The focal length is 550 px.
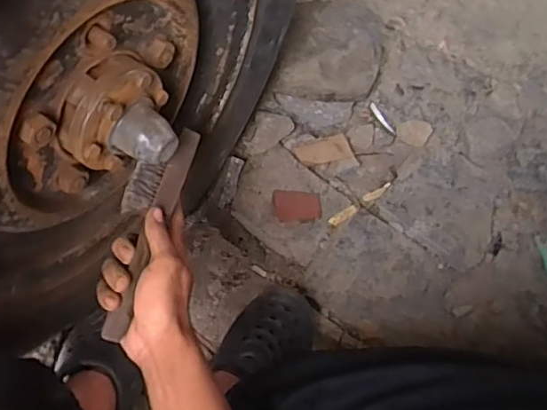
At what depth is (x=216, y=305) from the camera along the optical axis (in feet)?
2.71

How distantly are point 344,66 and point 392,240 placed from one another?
0.992ft

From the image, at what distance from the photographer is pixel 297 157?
0.95 meters

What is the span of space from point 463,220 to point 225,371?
0.47 metres

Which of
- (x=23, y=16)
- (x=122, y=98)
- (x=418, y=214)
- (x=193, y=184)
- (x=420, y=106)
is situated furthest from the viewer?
(x=420, y=106)

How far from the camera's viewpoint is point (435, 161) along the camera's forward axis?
0.96 meters

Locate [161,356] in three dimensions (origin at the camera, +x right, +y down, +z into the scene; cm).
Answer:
(-9.7, 13.1, 48.3)

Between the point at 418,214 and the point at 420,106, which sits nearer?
the point at 418,214

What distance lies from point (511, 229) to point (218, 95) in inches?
20.73

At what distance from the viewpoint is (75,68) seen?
1.630 feet

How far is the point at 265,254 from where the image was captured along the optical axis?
0.88m

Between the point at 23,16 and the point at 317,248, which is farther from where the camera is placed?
the point at 317,248

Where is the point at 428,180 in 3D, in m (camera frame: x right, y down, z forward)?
(0.269, -0.042, 0.946)

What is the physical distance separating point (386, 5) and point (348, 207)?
47.3 centimetres

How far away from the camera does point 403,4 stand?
1123 mm

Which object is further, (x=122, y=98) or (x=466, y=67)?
(x=466, y=67)

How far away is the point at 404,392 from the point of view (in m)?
0.46

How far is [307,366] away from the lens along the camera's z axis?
613 mm

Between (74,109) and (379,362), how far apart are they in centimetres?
37.8

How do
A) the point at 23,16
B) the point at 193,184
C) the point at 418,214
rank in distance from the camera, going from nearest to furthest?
the point at 23,16 → the point at 193,184 → the point at 418,214

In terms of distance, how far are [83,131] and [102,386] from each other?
12.06 inches

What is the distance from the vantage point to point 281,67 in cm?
93.9

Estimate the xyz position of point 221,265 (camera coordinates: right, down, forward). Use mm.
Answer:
(-80, 94, 855)
